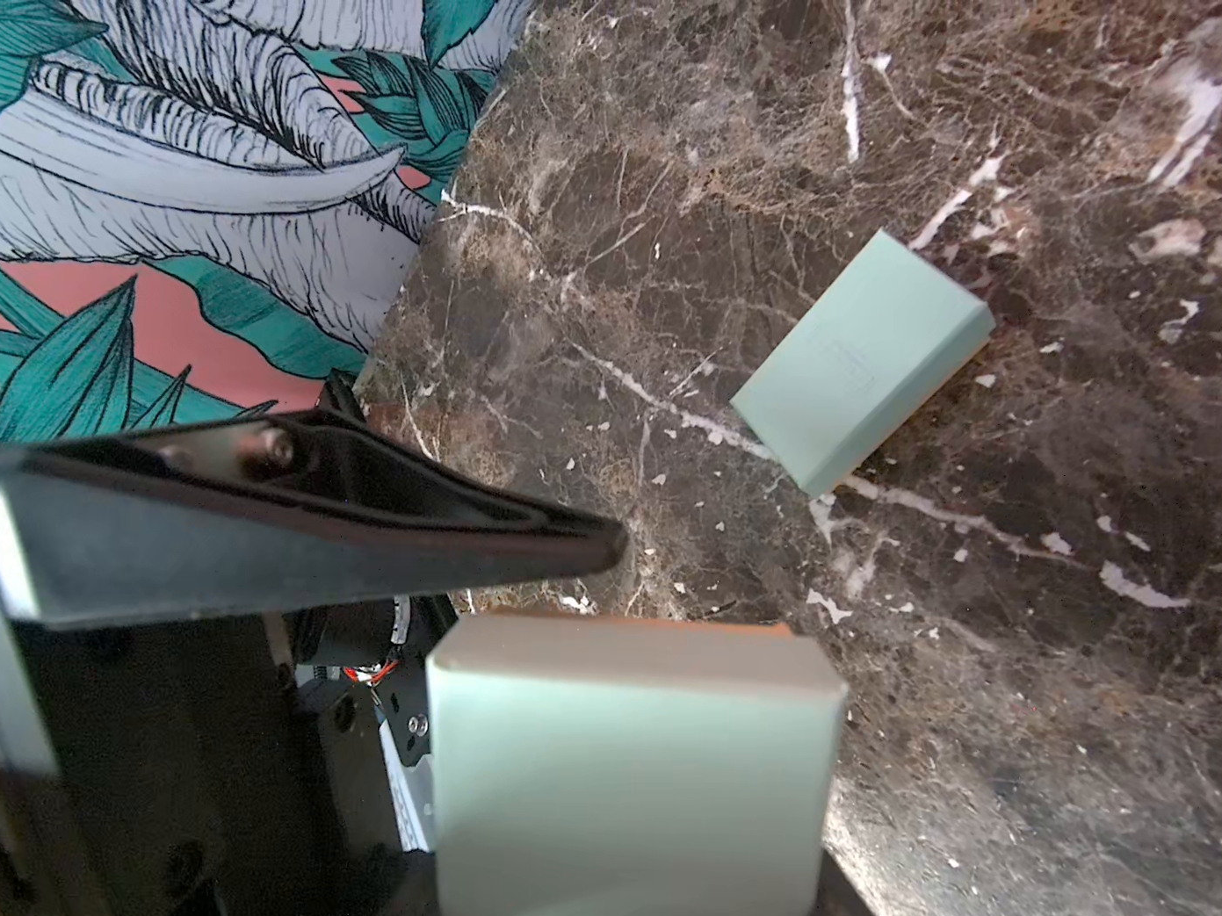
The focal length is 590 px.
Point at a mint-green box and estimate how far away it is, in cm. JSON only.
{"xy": [631, 775], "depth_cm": 7.4}
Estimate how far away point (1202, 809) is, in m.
0.16
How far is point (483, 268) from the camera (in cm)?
46.0
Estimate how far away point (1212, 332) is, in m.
0.17
